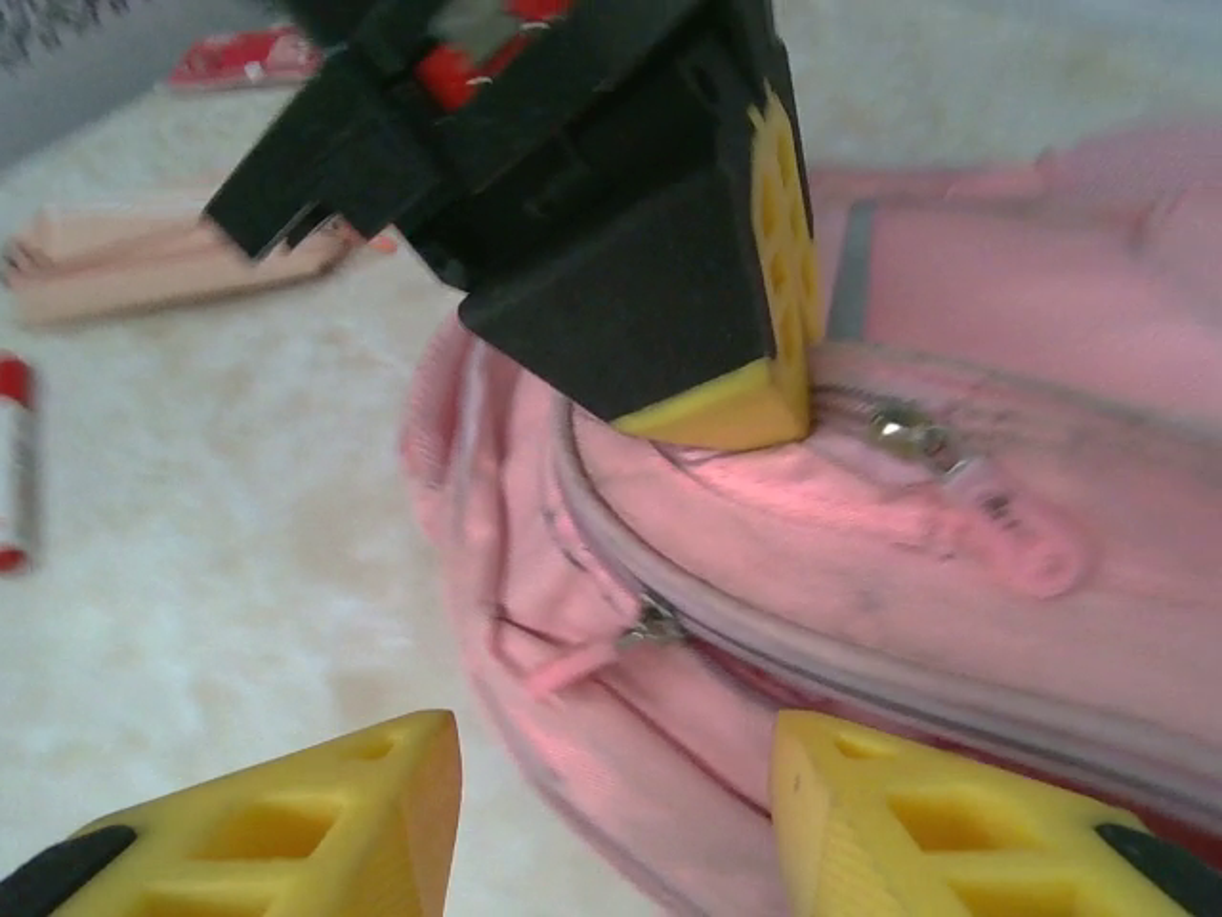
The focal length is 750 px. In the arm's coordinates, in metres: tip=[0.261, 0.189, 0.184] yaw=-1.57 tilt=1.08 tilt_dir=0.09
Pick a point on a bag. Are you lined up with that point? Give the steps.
Bag: pixel (978, 568)
Going straight down, the gripper lands at: (698, 900)
Gap right in the image ≈ 0.062 m
Gap up in the image ≈ 0.038 m
Image right, in the arm's axes = (cos(yaw), sin(yaw)) = (cos(-1.57), sin(-1.57)) = (0.001, -1.000)
Image up, in the arm's axes = (-sin(yaw), cos(yaw)) = (1.000, 0.001)
Move = gap right × image right + gap up × image up = 0.062 × (0.001, -1.000) + 0.038 × (1.000, 0.001) = (0.038, -0.062) m
New position = tip + move = (0.261, 0.189) + (0.038, -0.062) = (0.299, 0.127) m
Length of the move = √(0.038² + (-0.062)²) = 0.073 m
Lined up (within 0.02 m)? 0.073 ≥ 0.02, so no
